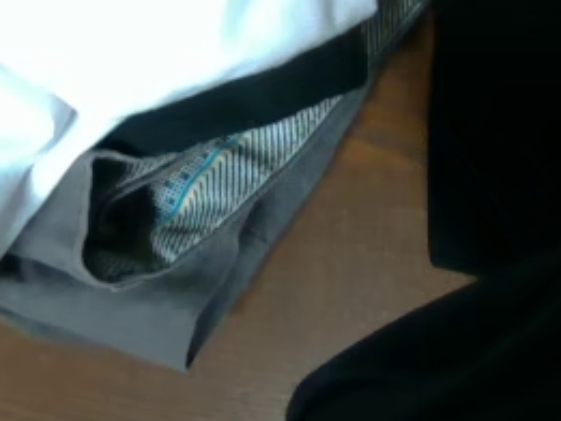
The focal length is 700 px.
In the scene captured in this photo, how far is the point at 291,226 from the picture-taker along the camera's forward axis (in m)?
0.292

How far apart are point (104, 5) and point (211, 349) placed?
0.162m

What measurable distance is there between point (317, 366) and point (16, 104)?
0.156m

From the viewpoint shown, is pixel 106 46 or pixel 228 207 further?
pixel 228 207

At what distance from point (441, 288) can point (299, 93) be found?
0.108 meters

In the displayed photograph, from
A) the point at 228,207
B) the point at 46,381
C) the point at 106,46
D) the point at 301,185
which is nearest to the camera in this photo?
the point at 106,46

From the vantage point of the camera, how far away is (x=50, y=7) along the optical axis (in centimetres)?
17.4

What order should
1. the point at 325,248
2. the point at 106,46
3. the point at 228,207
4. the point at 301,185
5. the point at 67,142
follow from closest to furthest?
the point at 106,46 → the point at 67,142 → the point at 228,207 → the point at 301,185 → the point at 325,248

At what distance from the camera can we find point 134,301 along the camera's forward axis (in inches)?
8.90

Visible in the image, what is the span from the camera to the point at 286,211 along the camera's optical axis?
0.263 metres

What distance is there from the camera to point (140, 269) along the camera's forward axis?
0.217 metres

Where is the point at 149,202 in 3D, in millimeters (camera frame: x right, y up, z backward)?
(-43, 2, -231)

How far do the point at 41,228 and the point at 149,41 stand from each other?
7.1cm

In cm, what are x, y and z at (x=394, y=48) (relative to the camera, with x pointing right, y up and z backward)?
(4.3, 6.1, -26.4)

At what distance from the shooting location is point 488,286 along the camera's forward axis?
0.864ft

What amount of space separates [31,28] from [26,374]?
188mm

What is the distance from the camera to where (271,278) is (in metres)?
0.291

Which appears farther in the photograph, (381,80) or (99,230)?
(381,80)

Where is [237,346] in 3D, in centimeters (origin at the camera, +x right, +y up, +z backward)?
(-1.8, -5.7, -29.2)

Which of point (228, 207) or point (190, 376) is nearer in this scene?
point (228, 207)

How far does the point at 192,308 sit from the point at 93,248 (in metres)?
0.037

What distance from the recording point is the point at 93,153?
0.205 m

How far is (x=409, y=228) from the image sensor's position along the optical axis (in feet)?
0.920
